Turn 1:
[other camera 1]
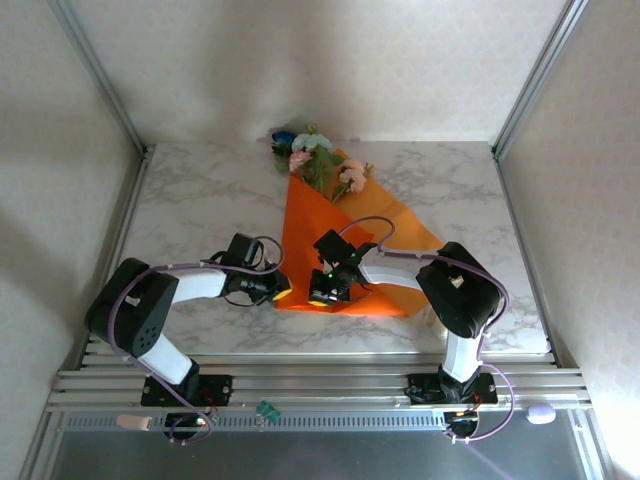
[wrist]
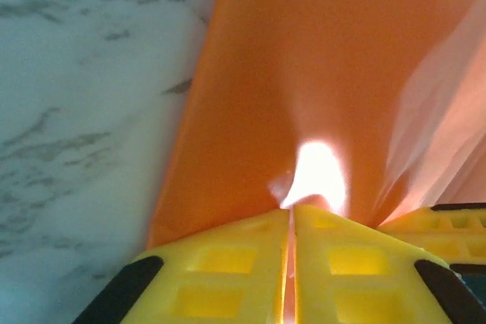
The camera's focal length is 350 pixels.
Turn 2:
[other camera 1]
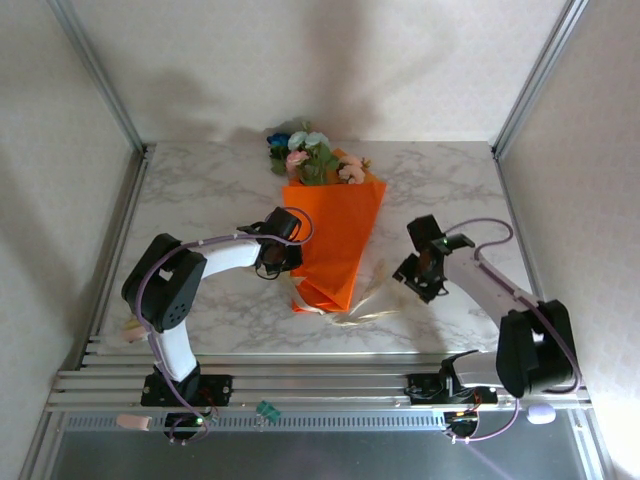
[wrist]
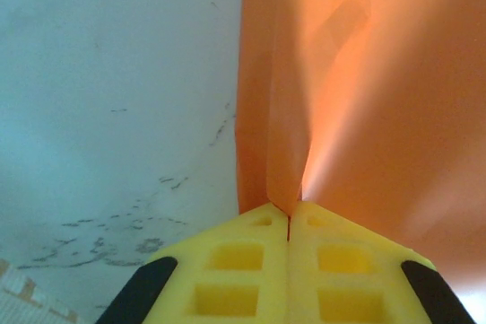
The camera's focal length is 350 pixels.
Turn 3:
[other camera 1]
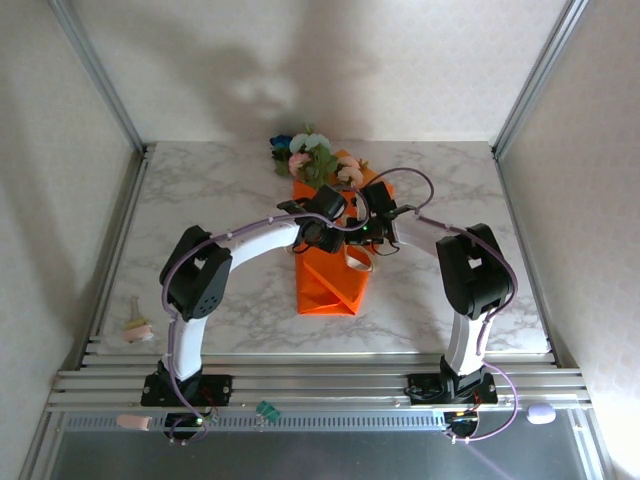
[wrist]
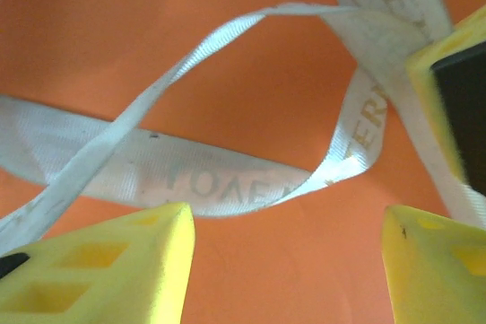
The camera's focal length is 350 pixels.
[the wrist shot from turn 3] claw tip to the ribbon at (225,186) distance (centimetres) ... 3.0
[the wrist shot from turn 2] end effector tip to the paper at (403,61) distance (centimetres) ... 5.2
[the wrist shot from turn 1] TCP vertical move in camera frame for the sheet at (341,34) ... up
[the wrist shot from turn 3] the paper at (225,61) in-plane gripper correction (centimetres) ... left: 2.2; up: 3.0
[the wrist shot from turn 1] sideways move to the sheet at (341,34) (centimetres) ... right: 1.2
